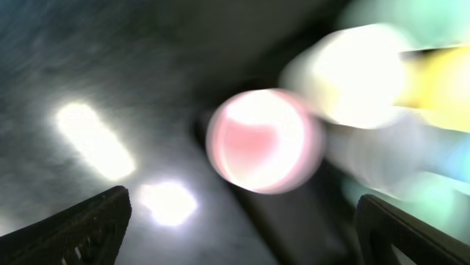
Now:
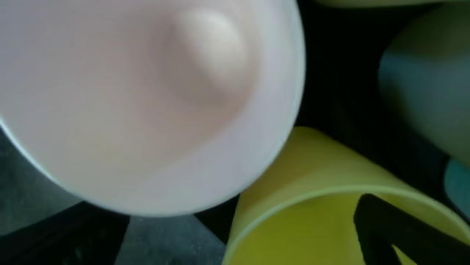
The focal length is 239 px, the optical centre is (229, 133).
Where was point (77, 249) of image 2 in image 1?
on the gripper
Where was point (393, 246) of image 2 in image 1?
on the gripper
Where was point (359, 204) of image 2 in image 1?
on the gripper
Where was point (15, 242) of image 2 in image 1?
on the gripper
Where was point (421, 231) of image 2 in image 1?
on the gripper
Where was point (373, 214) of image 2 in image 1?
on the gripper
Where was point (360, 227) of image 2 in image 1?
on the gripper
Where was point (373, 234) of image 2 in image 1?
on the gripper
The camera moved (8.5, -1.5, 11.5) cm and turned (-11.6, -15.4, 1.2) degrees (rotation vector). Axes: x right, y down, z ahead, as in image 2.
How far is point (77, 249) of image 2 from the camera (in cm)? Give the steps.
In image 1: it moves with the camera, so can't triangulate
Estimated depth: about 7.7 cm
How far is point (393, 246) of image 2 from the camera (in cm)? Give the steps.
In image 1: it moves with the camera, so can't triangulate
Estimated depth: about 6.6 cm
